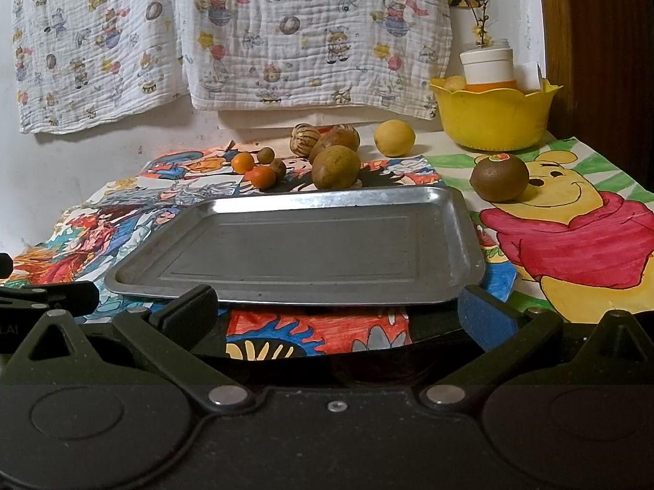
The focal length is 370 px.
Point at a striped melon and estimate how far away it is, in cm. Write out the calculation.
Position in the image: (303, 138)
Opposite edges: (293, 153), (311, 125)
Size in the image = √((311 − 293)² + (153 − 125)²) = 33 px
Real size ≈ 5.4 cm
Depth = focal length × real size ÷ size in the image = 370 × 5.4 ÷ 33 = 60.5 cm
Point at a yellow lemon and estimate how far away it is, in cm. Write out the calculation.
Position in the image: (394, 138)
Opposite edges: (373, 139), (415, 139)
Size in the image = 415 − 373 = 42 px
Real size ≈ 6.2 cm
Depth = focal length × real size ÷ size in the image = 370 × 6.2 ÷ 42 = 54.6 cm
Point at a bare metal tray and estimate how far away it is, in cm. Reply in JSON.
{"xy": [303, 249], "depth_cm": 32.3}
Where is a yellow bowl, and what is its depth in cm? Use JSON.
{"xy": [495, 114], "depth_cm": 46.3}
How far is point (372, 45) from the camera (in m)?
0.588
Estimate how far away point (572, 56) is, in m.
0.467
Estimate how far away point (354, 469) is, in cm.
4.0
